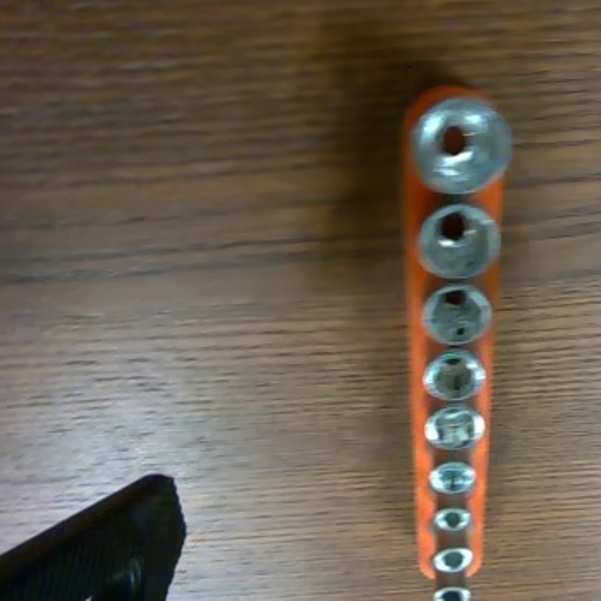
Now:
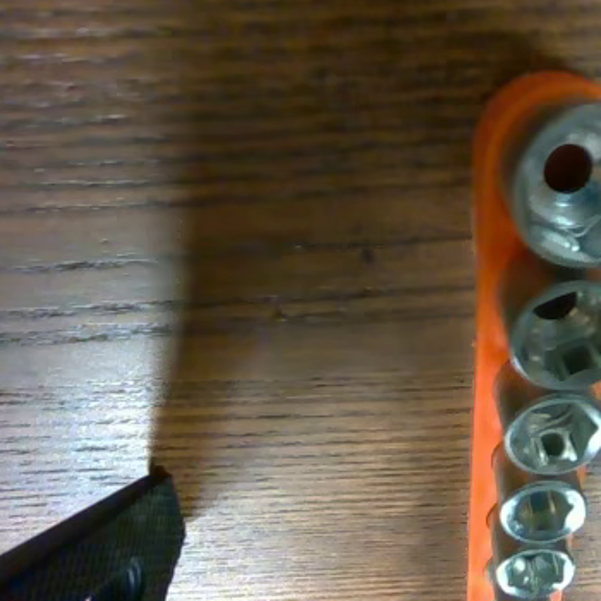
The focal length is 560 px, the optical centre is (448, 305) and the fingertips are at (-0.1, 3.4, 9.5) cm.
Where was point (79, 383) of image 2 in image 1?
[134, 307]
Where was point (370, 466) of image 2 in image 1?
[344, 373]
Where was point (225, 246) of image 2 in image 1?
[241, 203]
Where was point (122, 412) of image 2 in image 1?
[162, 330]
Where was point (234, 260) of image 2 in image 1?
[246, 213]
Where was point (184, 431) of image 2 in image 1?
[206, 344]
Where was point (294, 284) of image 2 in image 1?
[286, 229]
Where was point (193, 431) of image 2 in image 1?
[212, 344]
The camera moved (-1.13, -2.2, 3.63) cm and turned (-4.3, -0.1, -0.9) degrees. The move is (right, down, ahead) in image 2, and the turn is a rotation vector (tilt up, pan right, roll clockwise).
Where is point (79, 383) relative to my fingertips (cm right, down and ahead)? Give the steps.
Match in image 1: (134, 307)
Lens distortion: small
With the camera's turn undone = (134, 307) rotated by (4.3, 0.1, 0.9) degrees = (135, 260)
Shift in y = 260 − 383 = -123 px
Pixels from centre = 260 − 305 = -45 px
Depth = (focal length × move down − pixels from centre × move ahead) / shift = (560 × (-2.2) − (-45) × 3.63) / (-123) = (-1232 − (-163.35)) / (-123) = -1068.65 / (-123) = 8.7 cm
Right of the camera = (x − centre x) × depth / focal length = (79 − 448) × 8.7 / 560 = -5.7 cm
Down from the camera = (y − centre y) × depth / focal length = (383 − 305) × 8.7 / 560 = 1.2 cm
Offset = (right, down, depth) − fingertips = (-5.7, 1.2, 8.7) − (-0.1, 3.4, 9.5) = (-5.6, -2.2, -0.8) cm
Between the fingers? no
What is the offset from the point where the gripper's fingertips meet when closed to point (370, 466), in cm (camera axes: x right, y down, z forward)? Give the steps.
Match in image 1: (344, 373)
Lens distortion: small
With the camera's turn undone = (344, 373) rotated by (4.3, 0.1, 0.9) degrees = (345, 329)
Shift in y = 329 − 466 = -137 px
Pixels from centre = 329 − 305 = 24 px
Depth = (focal length × move down − pixels from centre × move ahead) / shift = (560 × (-2.2) − 24 × 3.63) / (-137) = (-1232 − 87.12) / (-137) = -1319.12 / (-137) = 9.6 cm
Right of the camera = (x − centre x) × depth / focal length = (370 − 448) × 9.6 / 560 = -1.3 cm
Down from the camera = (y − centre y) × depth / focal length = (466 − 305) × 9.6 / 560 = 2.8 cm
Offset = (right, down, depth) − fingertips = (-1.3, 2.8, 9.6) − (-0.1, 3.4, 9.5) = (-1.2, -0.6, 0.1) cm
Between the fingers? yes
